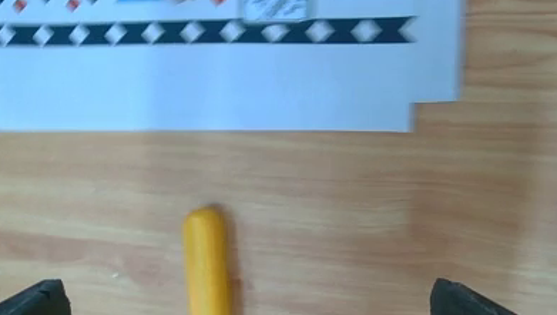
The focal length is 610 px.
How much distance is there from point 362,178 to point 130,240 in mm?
109

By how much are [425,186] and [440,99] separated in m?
0.033

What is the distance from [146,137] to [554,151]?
165mm

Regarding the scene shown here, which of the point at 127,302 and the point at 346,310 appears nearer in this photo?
the point at 346,310

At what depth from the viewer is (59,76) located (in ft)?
0.920

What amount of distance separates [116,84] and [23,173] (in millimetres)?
67

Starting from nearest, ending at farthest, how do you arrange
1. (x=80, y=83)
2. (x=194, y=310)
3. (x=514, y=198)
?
(x=514, y=198) → (x=194, y=310) → (x=80, y=83)

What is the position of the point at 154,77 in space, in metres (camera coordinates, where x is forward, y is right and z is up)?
(0.268, -0.054, 0.034)

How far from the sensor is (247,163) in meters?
0.259

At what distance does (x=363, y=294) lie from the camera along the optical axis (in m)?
0.248

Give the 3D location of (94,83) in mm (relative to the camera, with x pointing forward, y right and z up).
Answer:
(276, -83, 33)

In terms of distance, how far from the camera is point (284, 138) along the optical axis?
0.255 metres

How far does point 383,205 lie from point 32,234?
0.556 ft

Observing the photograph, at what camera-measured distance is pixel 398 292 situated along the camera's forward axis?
0.244 m

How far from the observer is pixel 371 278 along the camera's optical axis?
247 millimetres

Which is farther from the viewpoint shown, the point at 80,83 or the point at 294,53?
the point at 80,83

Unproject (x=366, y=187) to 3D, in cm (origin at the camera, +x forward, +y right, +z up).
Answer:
(24.6, 3.5, -1.2)

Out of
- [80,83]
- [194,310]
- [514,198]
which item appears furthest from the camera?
[80,83]

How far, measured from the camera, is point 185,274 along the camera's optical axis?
0.260m

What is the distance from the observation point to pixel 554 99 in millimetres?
227

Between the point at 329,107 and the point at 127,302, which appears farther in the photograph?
the point at 127,302

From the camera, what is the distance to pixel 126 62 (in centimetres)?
27.1

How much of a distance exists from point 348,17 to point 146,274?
0.141m
